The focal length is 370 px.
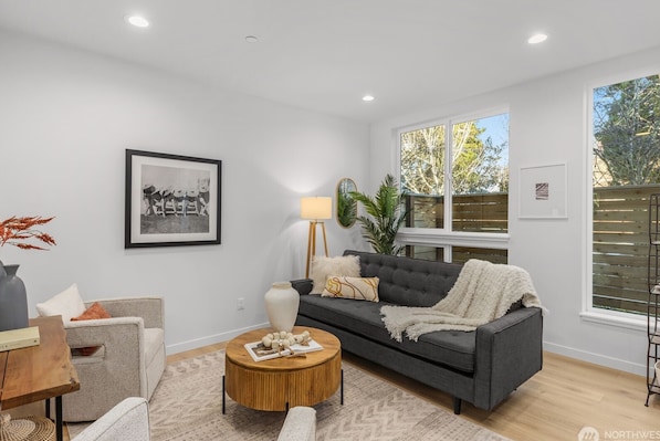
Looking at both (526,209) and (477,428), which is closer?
(477,428)

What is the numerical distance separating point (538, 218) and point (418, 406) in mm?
2144

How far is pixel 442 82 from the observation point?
359cm

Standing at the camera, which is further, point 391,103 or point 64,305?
point 391,103

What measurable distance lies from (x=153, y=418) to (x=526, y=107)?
4.03 m

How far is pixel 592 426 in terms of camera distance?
89.0 inches

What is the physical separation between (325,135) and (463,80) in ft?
5.80

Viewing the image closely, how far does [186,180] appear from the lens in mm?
3434

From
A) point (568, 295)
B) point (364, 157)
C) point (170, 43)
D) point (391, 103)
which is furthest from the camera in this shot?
point (364, 157)

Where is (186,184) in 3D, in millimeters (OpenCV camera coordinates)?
(-1349, -343, 3434)

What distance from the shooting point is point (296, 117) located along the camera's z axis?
14.3 feet

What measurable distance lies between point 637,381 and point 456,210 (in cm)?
220

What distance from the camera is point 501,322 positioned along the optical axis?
7.75 ft

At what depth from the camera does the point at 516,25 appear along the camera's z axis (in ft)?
8.28

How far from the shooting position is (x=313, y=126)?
14.8ft

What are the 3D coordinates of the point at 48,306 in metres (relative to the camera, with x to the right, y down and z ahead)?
(-1.69, 0.52, 2.20)

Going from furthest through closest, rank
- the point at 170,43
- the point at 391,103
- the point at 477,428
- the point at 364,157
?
the point at 364,157
the point at 391,103
the point at 170,43
the point at 477,428

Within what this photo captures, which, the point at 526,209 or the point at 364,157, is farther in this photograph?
the point at 364,157

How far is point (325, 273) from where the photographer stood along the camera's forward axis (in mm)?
3782

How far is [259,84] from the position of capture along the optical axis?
3.61m

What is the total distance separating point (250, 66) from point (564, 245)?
3223 millimetres

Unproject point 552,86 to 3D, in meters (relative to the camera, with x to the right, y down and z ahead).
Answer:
(2.06, -1.24, 3.42)

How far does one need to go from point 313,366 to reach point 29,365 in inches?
52.8
